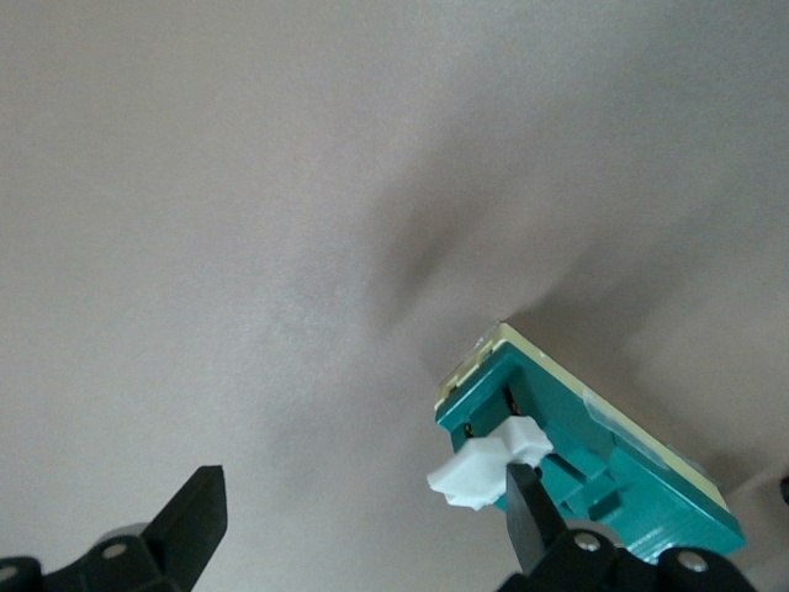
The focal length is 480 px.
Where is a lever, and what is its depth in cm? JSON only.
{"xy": [482, 466], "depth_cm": 14.8}
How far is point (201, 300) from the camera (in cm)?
21.7
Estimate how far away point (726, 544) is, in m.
0.176
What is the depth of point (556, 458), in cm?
16.0
